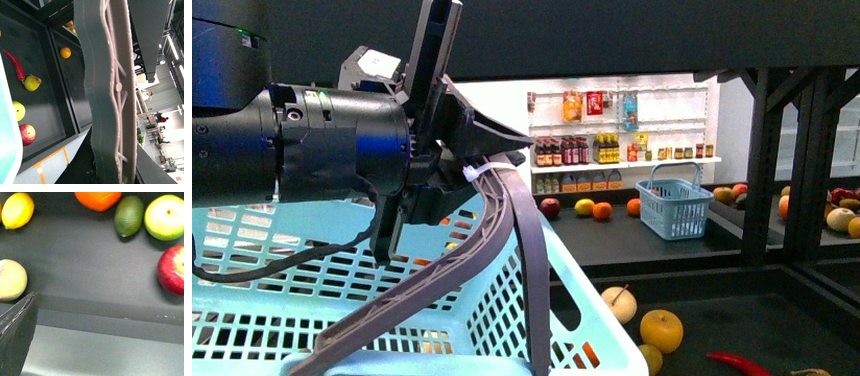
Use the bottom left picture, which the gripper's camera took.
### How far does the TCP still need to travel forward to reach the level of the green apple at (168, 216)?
27.6 centimetres

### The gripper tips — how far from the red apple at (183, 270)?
25.3 centimetres

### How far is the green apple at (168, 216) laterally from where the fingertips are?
10.4 centimetres right

